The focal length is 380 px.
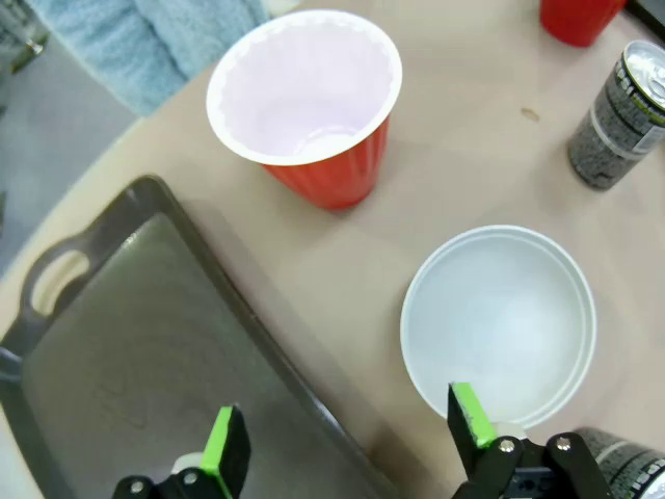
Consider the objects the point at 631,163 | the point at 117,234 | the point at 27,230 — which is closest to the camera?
the point at 631,163

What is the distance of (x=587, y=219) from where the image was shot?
9.73 inches

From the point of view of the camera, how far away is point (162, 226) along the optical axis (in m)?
0.26

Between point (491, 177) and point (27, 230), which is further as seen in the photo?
point (27, 230)

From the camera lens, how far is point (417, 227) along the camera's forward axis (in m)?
0.25

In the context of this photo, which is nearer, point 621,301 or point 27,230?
point 621,301

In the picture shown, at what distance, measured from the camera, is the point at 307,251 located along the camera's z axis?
0.25m

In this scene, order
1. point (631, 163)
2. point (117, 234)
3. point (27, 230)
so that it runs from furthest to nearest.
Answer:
point (27, 230), point (117, 234), point (631, 163)

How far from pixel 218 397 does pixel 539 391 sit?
0.21 m

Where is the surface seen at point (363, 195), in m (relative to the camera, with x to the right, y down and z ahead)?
(0.026, -0.042, 0.250)

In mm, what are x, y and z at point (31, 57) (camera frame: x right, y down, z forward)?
(-1734, -1184, 1506)

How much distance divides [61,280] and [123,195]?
0.10m

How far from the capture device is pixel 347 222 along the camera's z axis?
0.841 ft

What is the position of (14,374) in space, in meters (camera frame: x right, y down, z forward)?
(-0.284, 0.107, 0.248)

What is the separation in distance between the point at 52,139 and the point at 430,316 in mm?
1772

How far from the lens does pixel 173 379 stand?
0.764ft

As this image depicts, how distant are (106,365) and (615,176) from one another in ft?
1.32

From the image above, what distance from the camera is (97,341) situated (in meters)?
0.24

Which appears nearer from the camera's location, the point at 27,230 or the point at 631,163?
the point at 631,163

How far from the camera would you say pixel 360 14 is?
0.997ft

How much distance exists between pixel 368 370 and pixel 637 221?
262 millimetres

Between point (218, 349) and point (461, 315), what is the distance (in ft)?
0.52

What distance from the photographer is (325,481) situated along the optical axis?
21.7cm
